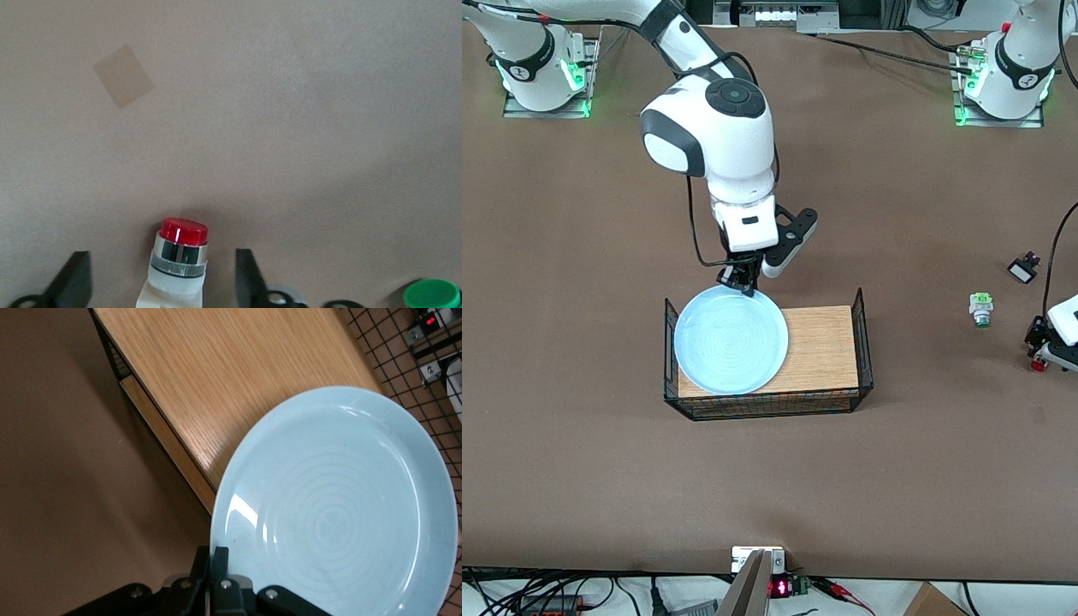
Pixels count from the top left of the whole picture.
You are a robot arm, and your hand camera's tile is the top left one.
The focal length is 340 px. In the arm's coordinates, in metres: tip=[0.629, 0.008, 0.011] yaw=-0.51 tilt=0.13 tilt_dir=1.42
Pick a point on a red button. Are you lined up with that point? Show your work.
Red button: at (174, 281)
Going straight down, the gripper lands at: (163, 265)
Error right in the image: about 0.006 m
Error up in the image: about -0.006 m
Image right, in the arm's axes = (cos(yaw), sin(yaw)) = (cos(-0.51), sin(-0.51)) = (0.873, -0.488)
Image up, in the arm's axes = (-sin(yaw), cos(yaw)) = (0.488, 0.873)
Move = error right * image right + error up * image up = 0.006 * (0.873, -0.488) + (-0.006) * (0.488, 0.873) = (0.002, -0.008) m
New position = tip + move = (0.629, 0.008) + (0.002, -0.008) = (0.631, 0.000) m
Length of the move = sqrt(0.002^2 + (-0.008)^2) = 0.008 m
Lined up (within 0.02 m)? 0.008 < 0.02, so yes
